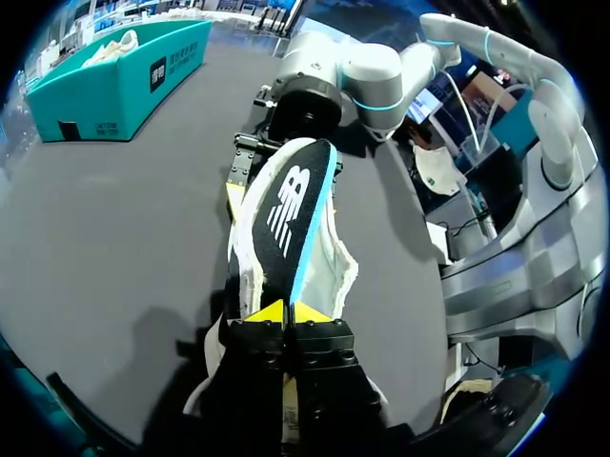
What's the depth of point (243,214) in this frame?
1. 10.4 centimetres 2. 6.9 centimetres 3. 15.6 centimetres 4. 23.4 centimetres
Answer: 3
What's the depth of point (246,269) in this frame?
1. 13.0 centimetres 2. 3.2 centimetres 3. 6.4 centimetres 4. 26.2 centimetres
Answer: 1
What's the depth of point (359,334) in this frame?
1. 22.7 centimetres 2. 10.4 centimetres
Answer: 1
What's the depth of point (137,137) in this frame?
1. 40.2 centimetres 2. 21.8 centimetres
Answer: 2
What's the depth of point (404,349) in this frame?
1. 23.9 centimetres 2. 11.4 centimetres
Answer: 1
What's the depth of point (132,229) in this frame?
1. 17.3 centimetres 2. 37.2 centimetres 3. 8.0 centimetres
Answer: 1
